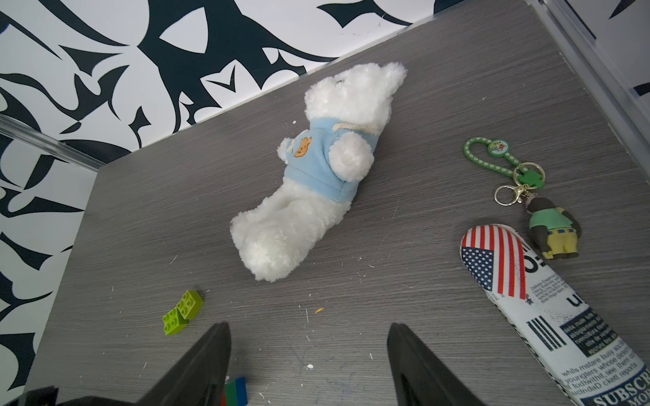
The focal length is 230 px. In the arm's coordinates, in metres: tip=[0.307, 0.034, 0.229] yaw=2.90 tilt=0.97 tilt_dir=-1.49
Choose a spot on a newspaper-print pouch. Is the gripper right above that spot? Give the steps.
Newspaper-print pouch: at (548, 316)
Going straight down, the gripper lands at: (391, 323)
Error right in the image ≈ 0.139 m
Error up in the image ≈ 0.009 m
Image right, in the arm's axes = (cos(yaw), sin(yaw)) = (cos(2.90), sin(2.90)) = (-0.971, 0.239)
Image up, in the arm's axes = (-sin(yaw), cos(yaw)) = (-0.239, -0.971)
Move = error right * image right + error up * image up = 0.139 * (-0.971, 0.239) + 0.009 * (-0.239, -0.971) = (-0.137, 0.024) m
Goal = tip + move = (0.307, 0.034) + (-0.137, 0.024) = (0.170, 0.058) m
Length of the move = sqrt((-0.137)^2 + 0.024^2) = 0.139 m
Lined up (within 0.02 m)? 0.139 >= 0.02, so no
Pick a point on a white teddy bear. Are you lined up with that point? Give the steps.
White teddy bear: at (317, 175)
Going straight down, the gripper lands at: (391, 323)
Error right in the image ≈ -0.056 m
Error up in the image ≈ 0.156 m
Image right, in the arm's axes = (cos(yaw), sin(yaw)) = (cos(2.90), sin(2.90)) = (-0.971, 0.239)
Image up, in the arm's axes = (-sin(yaw), cos(yaw)) = (-0.239, -0.971)
Move = error right * image right + error up * image up = -0.056 * (-0.971, 0.239) + 0.156 * (-0.239, -0.971) = (0.017, -0.165) m
Goal = tip + move = (0.307, 0.034) + (0.017, -0.165) = (0.324, -0.131) m
Length of the move = sqrt(0.017^2 + (-0.165)^2) = 0.166 m
Lined up (within 0.02 m)? 0.166 >= 0.02, so no
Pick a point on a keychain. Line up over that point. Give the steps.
Keychain: at (521, 189)
Going straight down, the gripper lands at: (391, 323)
Error right in the image ≈ 0.164 m
Error up in the image ≈ 0.133 m
Image right, in the arm's axes = (cos(yaw), sin(yaw)) = (cos(2.90), sin(2.90)) = (-0.971, 0.239)
Image up, in the arm's axes = (-sin(yaw), cos(yaw)) = (-0.239, -0.971)
Move = error right * image right + error up * image up = 0.164 * (-0.971, 0.239) + 0.133 * (-0.239, -0.971) = (-0.191, -0.090) m
Goal = tip + move = (0.307, 0.034) + (-0.191, -0.090) = (0.116, -0.056) m
Length of the move = sqrt((-0.191)^2 + (-0.090)^2) = 0.211 m
Lined up to begin with (within 0.02 m)? 0.211 >= 0.02, so no
